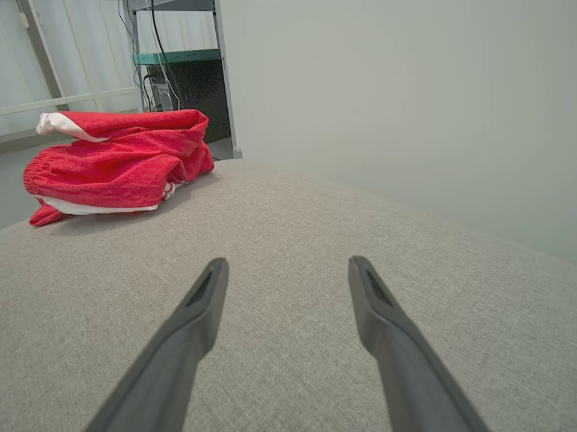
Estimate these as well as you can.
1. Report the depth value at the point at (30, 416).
15.6 centimeters.
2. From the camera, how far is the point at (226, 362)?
17.5 centimeters.
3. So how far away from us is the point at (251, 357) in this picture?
17.7 centimeters.
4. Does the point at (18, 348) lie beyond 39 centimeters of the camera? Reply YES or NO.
NO.
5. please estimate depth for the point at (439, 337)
18.7 centimeters.
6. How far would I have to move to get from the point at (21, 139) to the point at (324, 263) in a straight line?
198.1 centimeters.
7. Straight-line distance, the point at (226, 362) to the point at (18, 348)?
15.9 centimeters.
